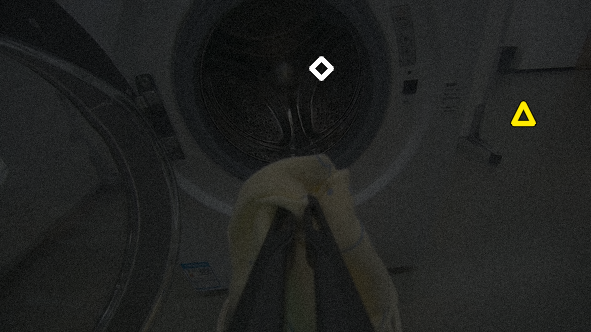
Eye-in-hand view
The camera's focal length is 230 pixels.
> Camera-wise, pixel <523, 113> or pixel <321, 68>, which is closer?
Pixel <321, 68>
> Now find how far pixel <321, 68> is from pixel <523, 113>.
185.3 cm
